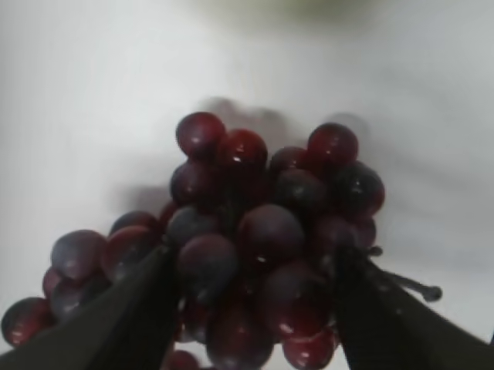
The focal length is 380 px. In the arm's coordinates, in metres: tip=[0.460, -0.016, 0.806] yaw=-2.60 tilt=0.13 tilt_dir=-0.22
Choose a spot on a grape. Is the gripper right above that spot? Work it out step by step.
Grape: at (255, 216)
Where the gripper would land: (256, 276)
Gap right in the picture ≈ -0.001 m
Gap up in the picture ≈ 0.020 m
Picture right, in the arm's axes = (cos(yaw), sin(yaw)) = (cos(-2.60), sin(-2.60)) = (-0.857, -0.516)
Picture up, in the arm's axes = (-sin(yaw), cos(yaw)) = (0.516, -0.857)
Move = gap right × picture right + gap up × picture up = -0.001 × (-0.857, -0.516) + 0.020 × (0.516, -0.857) = (0.011, -0.017) m
Goal = tip + move = (0.460, -0.016) + (0.011, -0.017) = (0.471, -0.033) m
Length of the move = √(0.011² + (-0.017)²) = 0.02025 m
Lined up (within 0.02 m)? 0.02025 ≥ 0.02, so no
